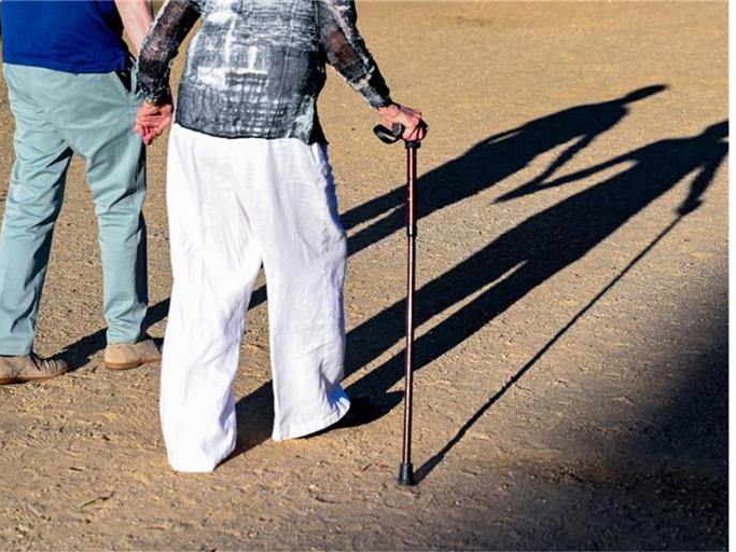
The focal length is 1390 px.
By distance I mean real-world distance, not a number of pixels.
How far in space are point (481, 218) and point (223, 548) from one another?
3.99 meters

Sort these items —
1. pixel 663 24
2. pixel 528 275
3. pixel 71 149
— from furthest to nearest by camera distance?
pixel 663 24
pixel 528 275
pixel 71 149

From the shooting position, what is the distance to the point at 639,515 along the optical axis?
161 inches

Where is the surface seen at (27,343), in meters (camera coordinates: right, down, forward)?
(-1.28, 0.25, 5.22)

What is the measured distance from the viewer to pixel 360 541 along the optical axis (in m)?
3.95

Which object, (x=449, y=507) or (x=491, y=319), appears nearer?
(x=449, y=507)

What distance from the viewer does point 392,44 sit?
13923 mm

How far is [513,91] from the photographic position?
37.7 feet

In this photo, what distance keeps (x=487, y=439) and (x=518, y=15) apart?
37.6ft

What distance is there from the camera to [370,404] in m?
4.83

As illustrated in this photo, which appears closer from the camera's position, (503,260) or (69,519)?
(69,519)

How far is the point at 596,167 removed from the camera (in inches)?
347

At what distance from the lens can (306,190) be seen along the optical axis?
13.8ft

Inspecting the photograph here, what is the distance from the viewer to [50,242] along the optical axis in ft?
17.1

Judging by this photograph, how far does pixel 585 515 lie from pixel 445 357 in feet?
4.88

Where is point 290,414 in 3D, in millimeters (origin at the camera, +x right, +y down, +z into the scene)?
(-250, 447, 4487)

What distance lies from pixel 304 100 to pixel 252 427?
1235 mm

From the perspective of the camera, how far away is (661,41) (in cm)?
1386

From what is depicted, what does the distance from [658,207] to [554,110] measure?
2998 mm

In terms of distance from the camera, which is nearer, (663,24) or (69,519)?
(69,519)

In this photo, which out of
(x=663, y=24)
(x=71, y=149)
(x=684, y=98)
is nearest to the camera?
(x=71, y=149)

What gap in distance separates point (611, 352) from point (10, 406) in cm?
232

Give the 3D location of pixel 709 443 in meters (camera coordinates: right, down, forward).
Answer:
(1.14, 0.56, 4.66)
